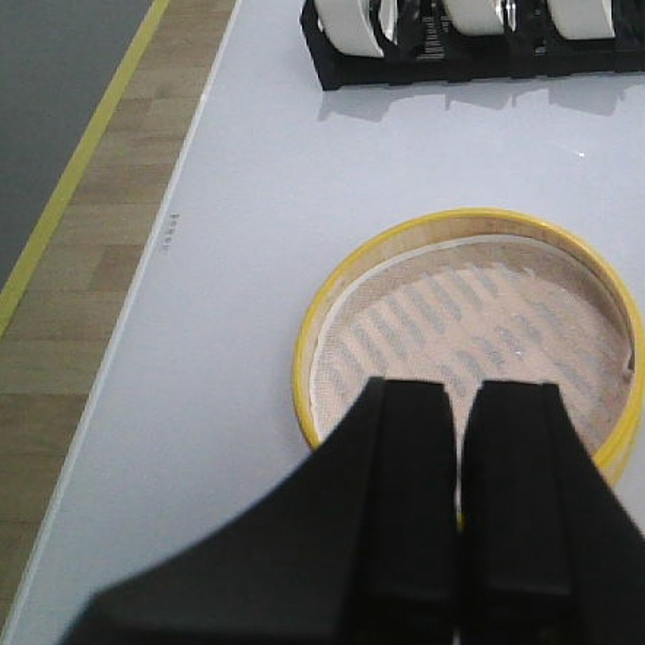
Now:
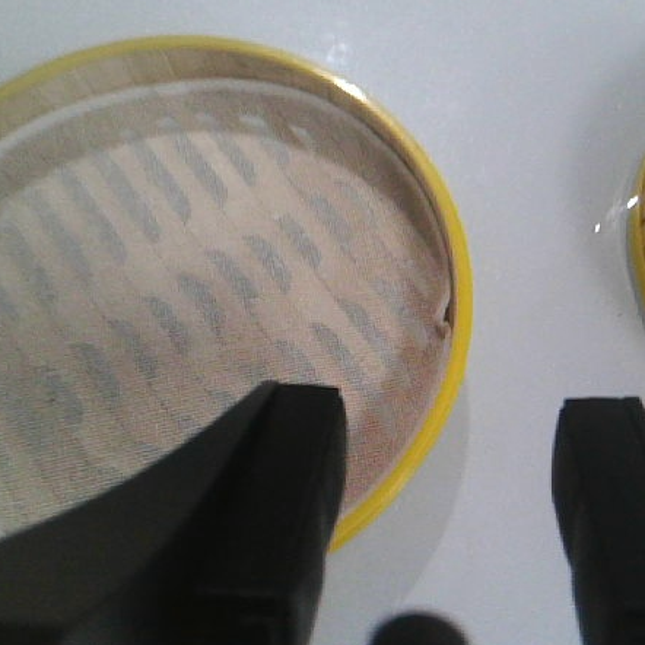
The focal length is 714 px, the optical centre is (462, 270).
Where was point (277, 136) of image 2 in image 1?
[511, 268]
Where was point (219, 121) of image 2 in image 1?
[475, 262]
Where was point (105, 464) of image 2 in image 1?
hidden
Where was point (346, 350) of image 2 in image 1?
[564, 394]
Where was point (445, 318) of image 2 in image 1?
[629, 367]
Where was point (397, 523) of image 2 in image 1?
hidden
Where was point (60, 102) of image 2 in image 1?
[388, 256]
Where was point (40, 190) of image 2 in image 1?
[375, 307]
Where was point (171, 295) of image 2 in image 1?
[453, 363]
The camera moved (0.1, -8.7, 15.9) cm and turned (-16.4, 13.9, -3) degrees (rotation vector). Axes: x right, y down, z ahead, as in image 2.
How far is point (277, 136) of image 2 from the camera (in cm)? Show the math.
Same point in image 1: (511, 268)
Lens distortion: small
Without the rotation = (511, 268) rotated by (16.4, -13.9, 3) degrees = (339, 53)
Disparity in y = 53 - 136 = -83 px
Pixels from centre = 53 - 270 = -217 px
Depth = (focal length · move down - pixels from centre · move ahead) / disparity = (714 · (-8.7) - (-217) · 15.9) / (-83) = (-6211.8 - (-3450.3)) / (-83) = -2761.5 / (-83) = 33.3 cm
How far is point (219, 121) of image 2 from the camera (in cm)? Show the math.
Same point in image 1: (475, 262)
Lens distortion: small
Without the rotation = (475, 262) rotated by (16.4, -13.9, 3) degrees = (300, 43)
Disparity in x = 300 - 219 = 81 px
Pixels from centre = 300 - 462 = -162 px
Depth = (focal length · move right - pixels from centre · move ahead) / disparity = (714 · 0.1 - (-162) · 15.9) / 81 = (71.4 - (-2575.8)) / 81 = 2647.2 / 81 = 32.7 cm
